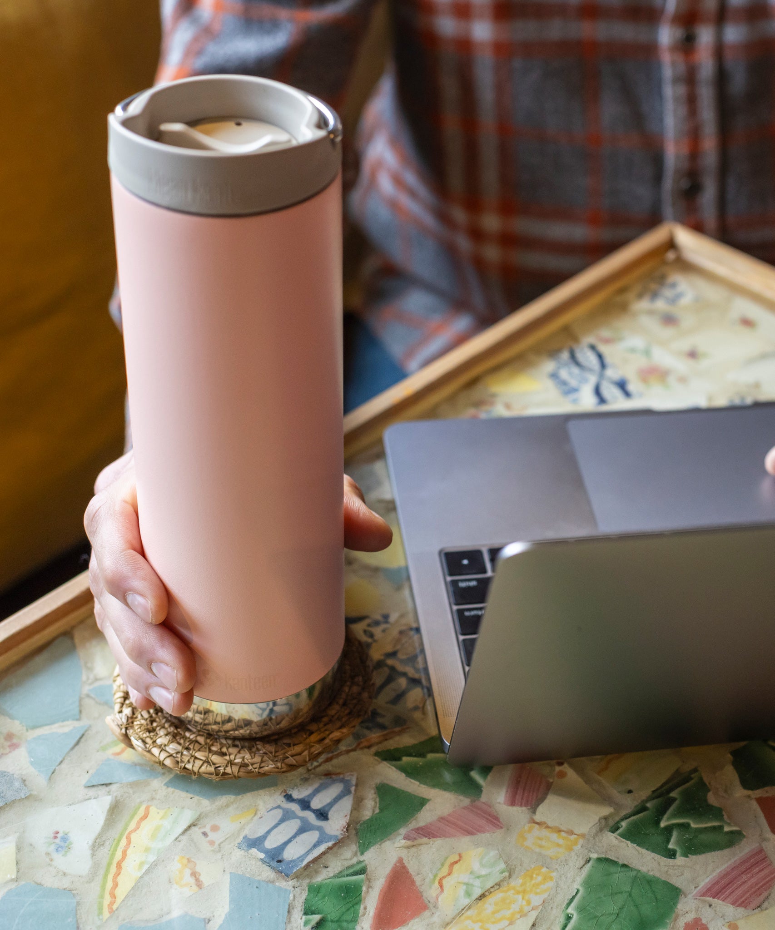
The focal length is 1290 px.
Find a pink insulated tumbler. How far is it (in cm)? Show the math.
Pixel: (235, 382)
Endpoints: (216, 75), (262, 731)
Size in the image = √((262 − 216)² + (731 − 75)²) = 658 px
Physical size ≈ 19.8 cm
Distance = focal length × physical size / size in the image = 1290 × 19.8 / 658 = 38.8 cm
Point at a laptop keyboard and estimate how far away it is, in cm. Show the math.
Pixel: (468, 591)
Endpoints: (466, 673), (471, 549)
Size in the image = √((471 − 466)² + (673 − 549)²) = 124 px
Physical size ≈ 5.4 cm
Distance = focal length × physical size / size in the image = 1290 × 5.4 / 124 = 56.2 cm
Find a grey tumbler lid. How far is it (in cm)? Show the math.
Pixel: (223, 164)
Endpoints: (108, 145), (340, 147)
Size in the image = √((340 − 108)² + (147 − 145)²) = 232 px
Physical size ≈ 6.6 cm
Distance = focal length × physical size / size in the image = 1290 × 6.6 / 232 = 36.7 cm
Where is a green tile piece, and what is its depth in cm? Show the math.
Pixel: (678, 820)
Endpoints: (617, 820), (742, 830)
Size in the image = √((742 − 617)² + (830 − 820)²) = 125 px
Physical size ≈ 4.7 cm
Distance = focal length × physical size / size in the image = 1290 × 4.7 / 125 = 48.5 cm
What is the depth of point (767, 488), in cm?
61.5
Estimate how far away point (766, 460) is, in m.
0.62
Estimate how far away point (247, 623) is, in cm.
43.9
